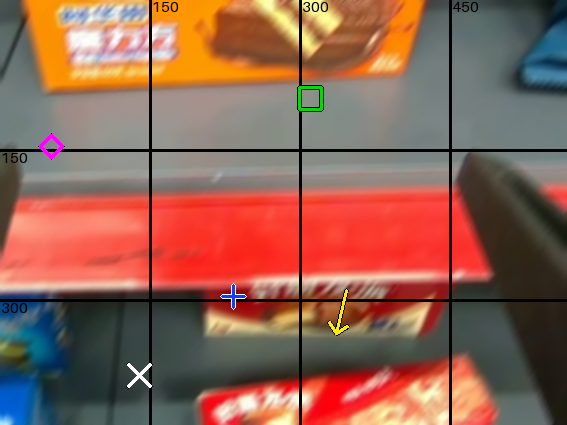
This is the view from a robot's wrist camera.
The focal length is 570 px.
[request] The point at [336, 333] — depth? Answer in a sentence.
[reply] The point at [336, 333] sits about 26.3 inches away.
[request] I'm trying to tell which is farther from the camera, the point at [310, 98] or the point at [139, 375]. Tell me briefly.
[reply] The point at [139, 375], I'd say.
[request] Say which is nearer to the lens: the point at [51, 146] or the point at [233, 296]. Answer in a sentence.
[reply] Pretty sure it's the point at [51, 146].
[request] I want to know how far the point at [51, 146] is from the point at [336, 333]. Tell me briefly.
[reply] About 19.1 inches, straight-line.
